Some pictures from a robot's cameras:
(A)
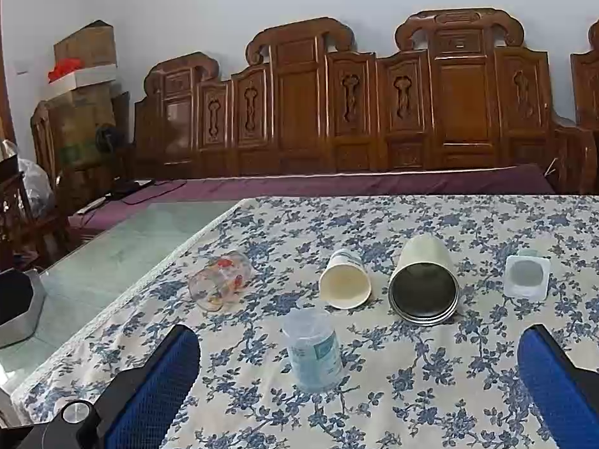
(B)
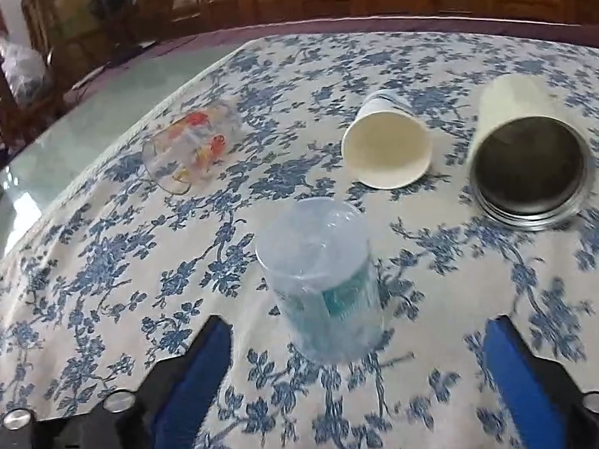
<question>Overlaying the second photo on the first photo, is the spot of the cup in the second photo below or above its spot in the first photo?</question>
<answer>above</answer>
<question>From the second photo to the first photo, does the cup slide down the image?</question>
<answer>yes</answer>
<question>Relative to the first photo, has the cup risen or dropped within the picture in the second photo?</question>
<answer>risen</answer>
